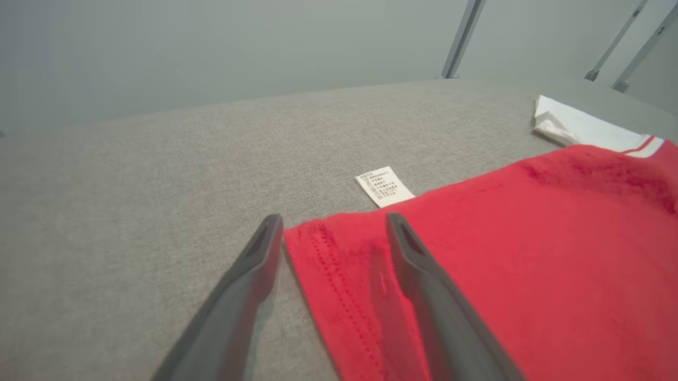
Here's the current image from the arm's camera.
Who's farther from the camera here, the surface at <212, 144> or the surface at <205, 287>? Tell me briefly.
The surface at <212, 144>, it's more distant.
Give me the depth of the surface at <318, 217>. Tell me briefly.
Roughly 137 millimetres.
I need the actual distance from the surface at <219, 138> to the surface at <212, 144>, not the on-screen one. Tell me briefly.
Best guess: 9 millimetres.
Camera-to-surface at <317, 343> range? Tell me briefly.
About 95 millimetres.
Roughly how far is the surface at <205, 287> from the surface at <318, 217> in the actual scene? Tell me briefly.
About 59 millimetres apart.
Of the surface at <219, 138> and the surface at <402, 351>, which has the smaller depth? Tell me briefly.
Pretty sure it's the surface at <402, 351>.
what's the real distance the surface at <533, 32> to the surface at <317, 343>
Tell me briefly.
Around 1063 millimetres.
